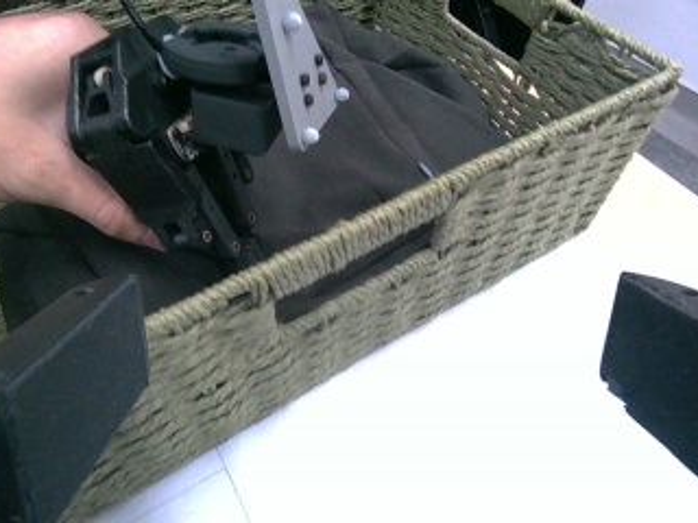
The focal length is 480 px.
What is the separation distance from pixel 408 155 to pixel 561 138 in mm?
89

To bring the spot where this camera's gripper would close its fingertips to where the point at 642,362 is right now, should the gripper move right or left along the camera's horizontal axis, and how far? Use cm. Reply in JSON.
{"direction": "right", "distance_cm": 4.8}

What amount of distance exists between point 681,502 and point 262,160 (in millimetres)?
288

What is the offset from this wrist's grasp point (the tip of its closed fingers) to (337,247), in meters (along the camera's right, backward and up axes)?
(-0.008, -0.054, 0.011)

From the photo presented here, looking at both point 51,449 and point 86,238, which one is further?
point 86,238

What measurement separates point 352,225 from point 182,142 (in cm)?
7.7

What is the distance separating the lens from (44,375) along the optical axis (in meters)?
0.059

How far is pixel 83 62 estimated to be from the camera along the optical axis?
165 millimetres

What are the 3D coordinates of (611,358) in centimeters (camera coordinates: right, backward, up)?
(5.1, -9.3, -1.9)

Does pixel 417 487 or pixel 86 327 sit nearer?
pixel 86 327

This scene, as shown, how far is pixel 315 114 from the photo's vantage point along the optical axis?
0.172 meters

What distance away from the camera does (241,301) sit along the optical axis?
0.514 feet

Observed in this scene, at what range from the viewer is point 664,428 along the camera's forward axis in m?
0.083

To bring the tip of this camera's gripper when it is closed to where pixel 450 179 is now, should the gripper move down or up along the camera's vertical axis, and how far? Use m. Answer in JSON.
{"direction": "up", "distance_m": 0.038}

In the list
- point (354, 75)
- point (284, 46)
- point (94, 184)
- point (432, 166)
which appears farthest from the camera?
point (354, 75)

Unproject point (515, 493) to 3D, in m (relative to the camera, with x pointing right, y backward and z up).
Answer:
(0.081, -0.233, -0.113)

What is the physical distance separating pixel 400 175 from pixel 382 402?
0.415 feet

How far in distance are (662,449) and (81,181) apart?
0.306 m

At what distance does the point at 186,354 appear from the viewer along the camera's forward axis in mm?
157

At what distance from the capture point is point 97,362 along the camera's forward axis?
7.2 cm

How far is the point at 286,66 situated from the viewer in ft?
0.506

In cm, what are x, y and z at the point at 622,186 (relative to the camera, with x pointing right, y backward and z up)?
(20.8, -36.9, 5.8)

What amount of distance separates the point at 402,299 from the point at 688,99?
5.044ft

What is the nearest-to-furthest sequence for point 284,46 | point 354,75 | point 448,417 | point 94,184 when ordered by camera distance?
point 284,46
point 94,184
point 448,417
point 354,75

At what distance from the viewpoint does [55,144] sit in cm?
17.9

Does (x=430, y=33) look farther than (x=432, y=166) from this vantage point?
Yes

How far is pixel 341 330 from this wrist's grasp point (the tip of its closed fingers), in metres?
0.108
